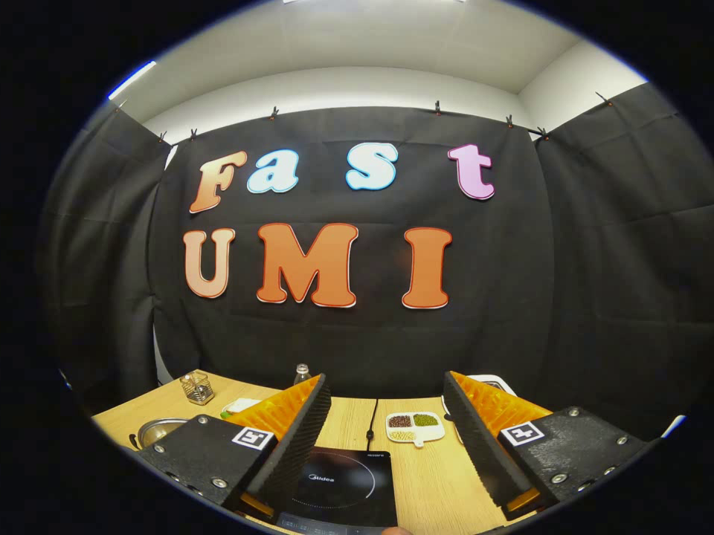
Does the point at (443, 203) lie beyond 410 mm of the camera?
yes

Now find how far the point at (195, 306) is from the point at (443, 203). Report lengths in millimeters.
1110

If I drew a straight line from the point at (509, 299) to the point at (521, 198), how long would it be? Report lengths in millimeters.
480

